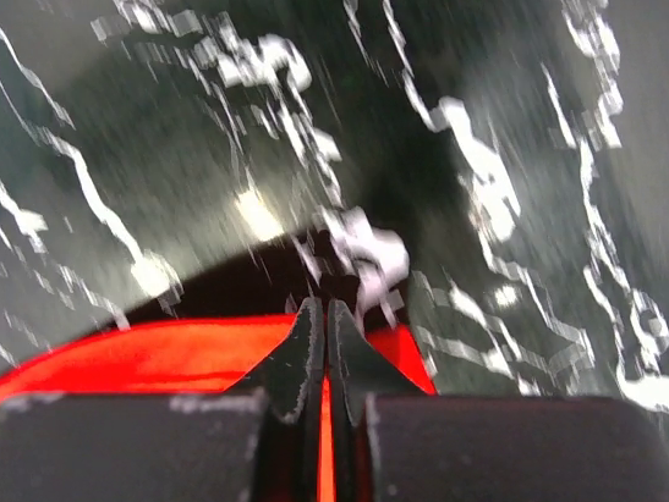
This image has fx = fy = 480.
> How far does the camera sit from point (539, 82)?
15.8 cm
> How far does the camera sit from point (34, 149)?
19.1 cm
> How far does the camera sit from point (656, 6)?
14.5 cm
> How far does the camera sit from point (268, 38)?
16.3 cm
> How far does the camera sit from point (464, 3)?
15.1 cm
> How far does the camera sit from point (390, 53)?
16.0 cm
